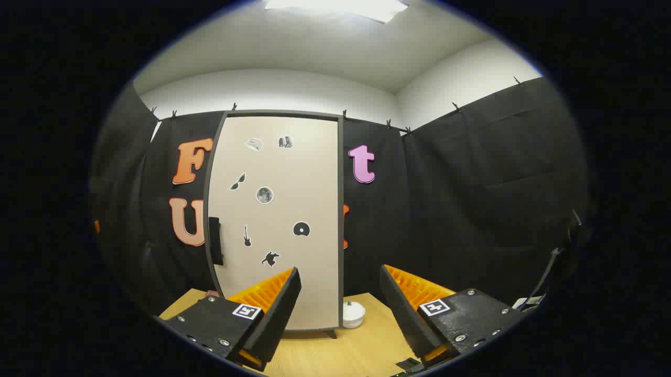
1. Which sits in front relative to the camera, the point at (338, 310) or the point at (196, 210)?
point at (338, 310)
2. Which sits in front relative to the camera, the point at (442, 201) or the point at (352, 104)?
point at (442, 201)
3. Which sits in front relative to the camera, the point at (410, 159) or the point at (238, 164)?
point at (238, 164)
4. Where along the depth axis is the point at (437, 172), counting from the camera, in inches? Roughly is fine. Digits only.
38
